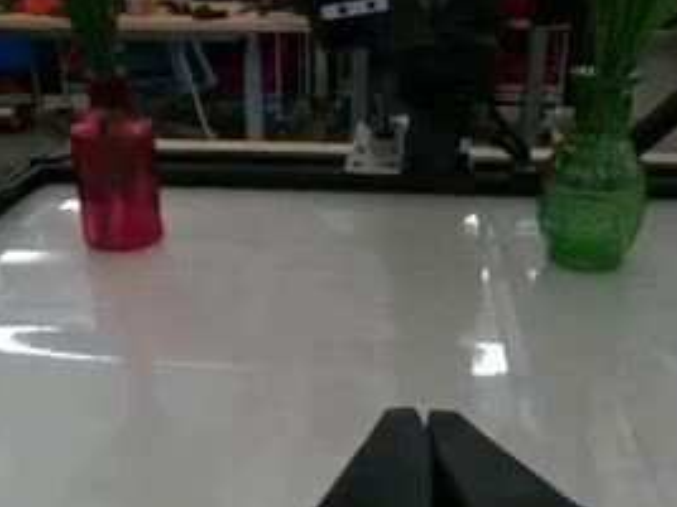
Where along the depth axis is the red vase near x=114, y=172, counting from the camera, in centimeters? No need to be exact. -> 59
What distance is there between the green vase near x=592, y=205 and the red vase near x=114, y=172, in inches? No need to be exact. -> 13
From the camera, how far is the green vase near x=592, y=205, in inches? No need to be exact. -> 22
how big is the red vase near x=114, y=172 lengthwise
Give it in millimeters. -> 125
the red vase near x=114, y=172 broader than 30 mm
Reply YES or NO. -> YES
